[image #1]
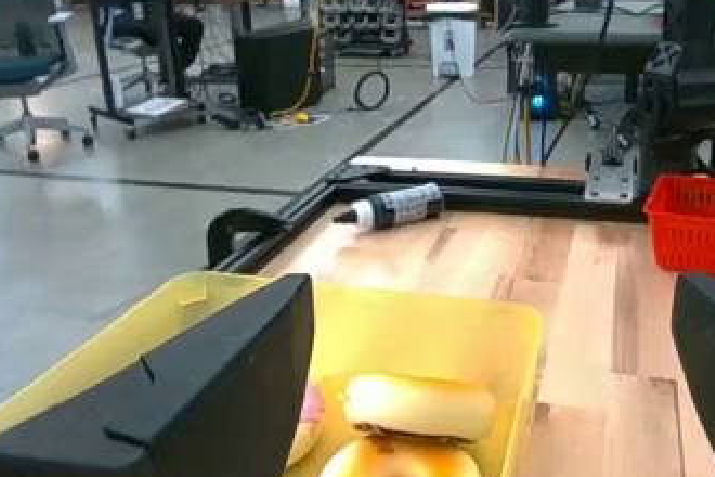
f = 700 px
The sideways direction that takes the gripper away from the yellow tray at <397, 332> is right.
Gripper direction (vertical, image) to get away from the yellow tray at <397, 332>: up.
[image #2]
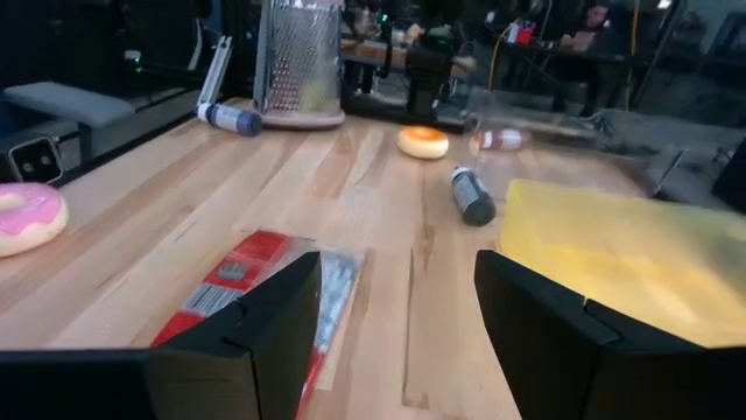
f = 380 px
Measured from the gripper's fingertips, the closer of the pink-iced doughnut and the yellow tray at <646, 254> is the pink-iced doughnut.
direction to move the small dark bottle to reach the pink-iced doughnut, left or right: left
